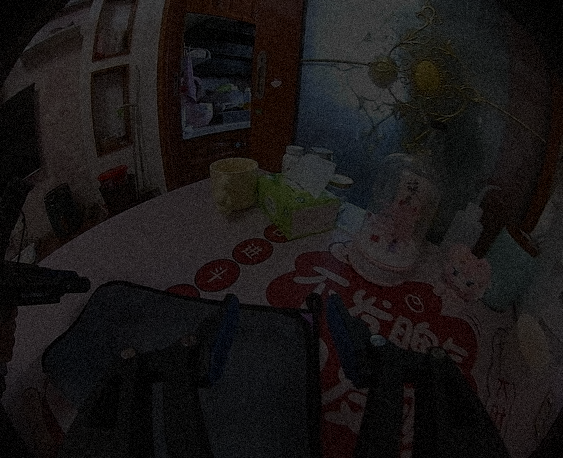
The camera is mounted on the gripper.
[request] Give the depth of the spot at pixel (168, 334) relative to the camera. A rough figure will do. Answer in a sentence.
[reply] Judging by eye, the spot at pixel (168, 334) is 189 mm from the camera.
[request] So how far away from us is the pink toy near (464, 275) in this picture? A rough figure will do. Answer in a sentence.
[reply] The distance between the lens and the pink toy near (464, 275) is 223 mm.
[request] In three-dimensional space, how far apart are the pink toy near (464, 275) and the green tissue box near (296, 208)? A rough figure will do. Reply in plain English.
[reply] Straight-line distance, the pink toy near (464, 275) to the green tissue box near (296, 208): 275 mm.
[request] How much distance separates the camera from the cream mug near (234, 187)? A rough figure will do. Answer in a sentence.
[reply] The camera depth at the cream mug near (234, 187) is 358 mm.
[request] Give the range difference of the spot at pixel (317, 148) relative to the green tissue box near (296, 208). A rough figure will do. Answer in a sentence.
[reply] The extra depth of the spot at pixel (317, 148) over the green tissue box near (296, 208) is 100 mm.
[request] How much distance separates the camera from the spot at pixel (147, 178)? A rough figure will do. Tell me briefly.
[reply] The depth of the spot at pixel (147, 178) is 1288 mm.
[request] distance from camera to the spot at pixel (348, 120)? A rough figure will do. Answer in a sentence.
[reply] The camera is separated from the spot at pixel (348, 120) by 431 mm.
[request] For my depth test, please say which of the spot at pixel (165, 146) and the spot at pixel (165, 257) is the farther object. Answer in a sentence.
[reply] Comparing the spot at pixel (165, 257) and the spot at pixel (165, 146), the more distant object is the spot at pixel (165, 146).
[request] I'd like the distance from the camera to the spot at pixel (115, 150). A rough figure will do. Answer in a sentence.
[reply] Judging by eye, the spot at pixel (115, 150) is 1039 mm from the camera.
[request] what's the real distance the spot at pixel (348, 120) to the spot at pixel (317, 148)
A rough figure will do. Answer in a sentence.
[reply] A straight line from the spot at pixel (348, 120) to the spot at pixel (317, 148) would be 125 mm long.
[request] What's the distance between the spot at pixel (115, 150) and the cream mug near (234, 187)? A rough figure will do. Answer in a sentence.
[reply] The distance separating the spot at pixel (115, 150) and the cream mug near (234, 187) is roughly 1360 mm.
